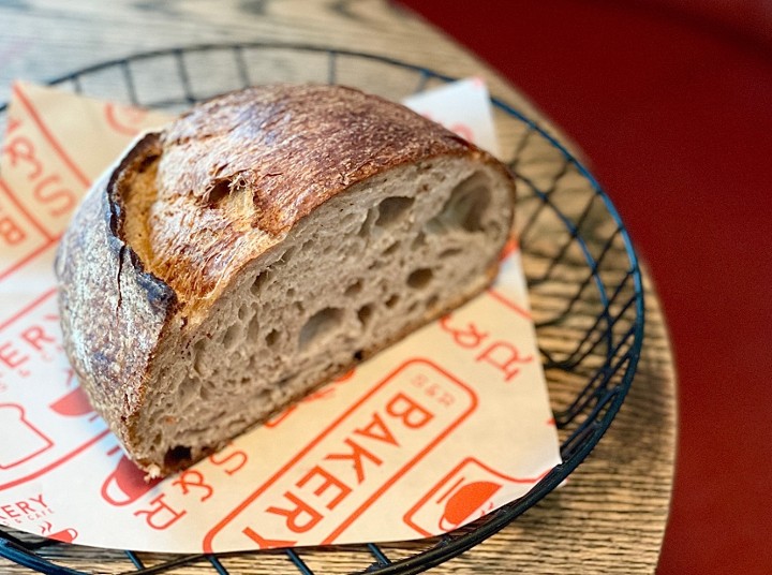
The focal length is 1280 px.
### Is the half loaf of sourdough bread at (268, 259) out past 900 millimetres from the camera? Reply YES or NO.
NO

### Find the distance between the point at (313, 321) and the point at (524, 194).
approximately 145 millimetres

### What depth does the camera see the point at (123, 5) at?
approximately 695 millimetres

### The half loaf of sourdough bread at (268, 259) and the point at (123, 5): distance?
approximately 276 millimetres

